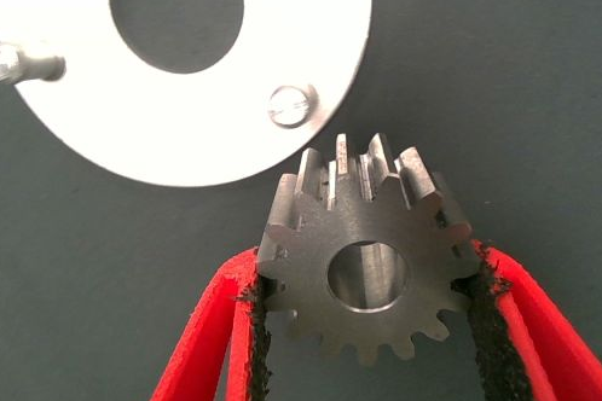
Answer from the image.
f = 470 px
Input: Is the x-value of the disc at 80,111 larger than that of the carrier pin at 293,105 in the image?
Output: no
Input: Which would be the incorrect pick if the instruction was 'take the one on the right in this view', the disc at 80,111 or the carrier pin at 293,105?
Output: the disc
